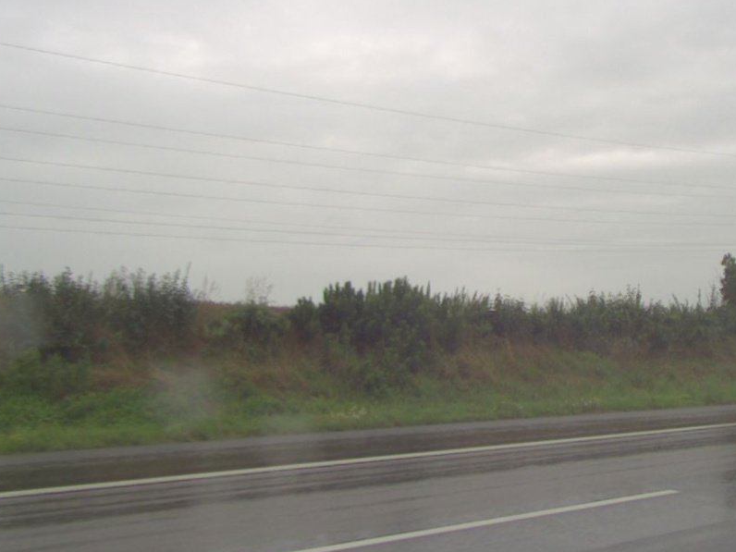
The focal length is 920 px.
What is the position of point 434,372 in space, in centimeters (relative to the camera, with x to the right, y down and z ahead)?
(161, 221, 2175)

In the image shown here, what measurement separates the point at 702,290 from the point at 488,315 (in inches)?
388

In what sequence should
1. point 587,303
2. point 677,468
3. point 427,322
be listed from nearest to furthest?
point 677,468 → point 427,322 → point 587,303

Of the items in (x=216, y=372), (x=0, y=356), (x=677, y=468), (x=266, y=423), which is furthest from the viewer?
(x=216, y=372)

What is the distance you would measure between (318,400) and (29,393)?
540 centimetres

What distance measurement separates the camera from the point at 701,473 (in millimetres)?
9568

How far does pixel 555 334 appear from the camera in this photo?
2647 cm

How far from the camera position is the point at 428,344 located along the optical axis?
22496mm

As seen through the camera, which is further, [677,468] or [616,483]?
[677,468]

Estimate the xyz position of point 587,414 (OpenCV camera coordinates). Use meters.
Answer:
(4.38, 2.65, 17.83)

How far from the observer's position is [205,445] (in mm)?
13267

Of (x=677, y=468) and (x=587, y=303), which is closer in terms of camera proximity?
(x=677, y=468)

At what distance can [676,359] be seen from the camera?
2690cm

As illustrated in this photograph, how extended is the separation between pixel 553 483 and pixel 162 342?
461 inches

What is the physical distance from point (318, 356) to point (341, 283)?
8.06 ft

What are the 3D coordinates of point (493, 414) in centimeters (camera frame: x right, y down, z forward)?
(245, 261, 1761)

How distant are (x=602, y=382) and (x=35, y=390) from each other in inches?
556

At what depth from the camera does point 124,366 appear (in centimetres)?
1786

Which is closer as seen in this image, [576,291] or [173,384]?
[173,384]

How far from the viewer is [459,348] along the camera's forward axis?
23177 mm

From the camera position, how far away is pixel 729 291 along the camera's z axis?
32.6 metres

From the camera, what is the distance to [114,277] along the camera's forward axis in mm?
19038

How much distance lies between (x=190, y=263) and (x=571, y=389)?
9707 mm
